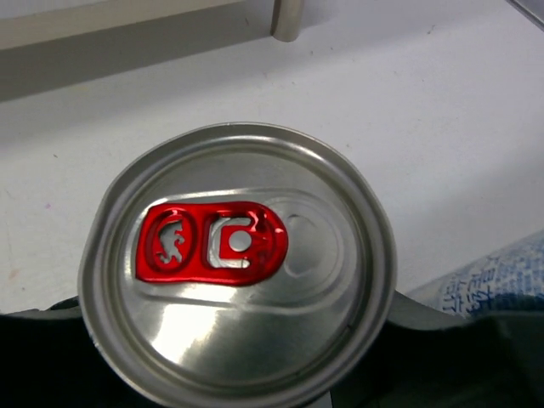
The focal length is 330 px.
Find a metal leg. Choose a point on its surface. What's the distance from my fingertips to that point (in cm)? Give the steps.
Where the fingertips would meet: pixel (257, 245), depth ≈ 14.9 cm
Metal leg: pixel (284, 21), depth ≈ 27.4 cm
Ahead = object depth − fingertip depth = 27.4 − 14.9 = 12.5 cm
Right of the fingertips ≈ 1.7 cm
Down from the fingertips ≈ -17.1 cm
Distance = √(ahead² + right² + down²) = √(12.5² + 1.7² + (-17.1)²) = 21.2 cm
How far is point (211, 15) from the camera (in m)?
0.292
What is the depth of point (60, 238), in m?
0.188
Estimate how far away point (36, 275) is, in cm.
17.7
